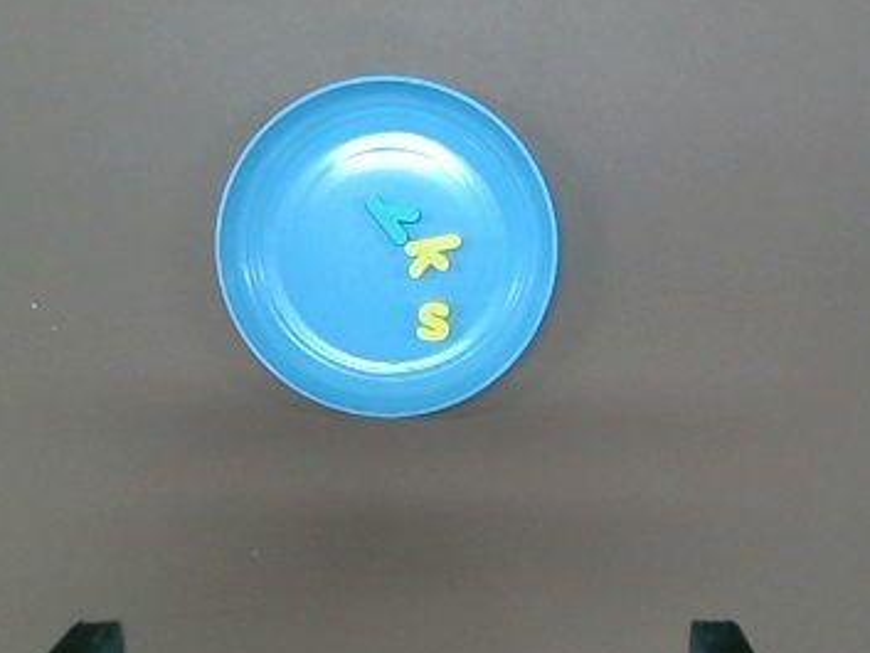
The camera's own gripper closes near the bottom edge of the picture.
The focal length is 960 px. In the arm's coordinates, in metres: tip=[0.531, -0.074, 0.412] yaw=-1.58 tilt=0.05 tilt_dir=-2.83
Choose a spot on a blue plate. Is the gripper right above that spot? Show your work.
Blue plate: pixel (383, 220)
Where the gripper would land: (444, 295)
Offset right in the picture ≈ -0.035 m
Offset up in the picture ≈ 0.045 m
Picture right, in the arm's axes = (cos(yaw), sin(yaw)) = (cos(-1.58), sin(-1.58)) = (-0.009, -1.000)
Picture up, in the arm's axes = (-sin(yaw), cos(yaw)) = (1.000, -0.009)
Move = offset right × picture right + offset up × picture up = -0.035 × (-0.009, -1.000) + 0.045 × (1.000, -0.009) = (0.045, 0.035) m
New position = tip + move = (0.531, -0.074) + (0.045, 0.035) = (0.576, -0.039) m
Distance to move = √(0.045² + 0.035²) = 0.057 m
Lined up (within 0.02 m)? 0.057 ≥ 0.02, so no
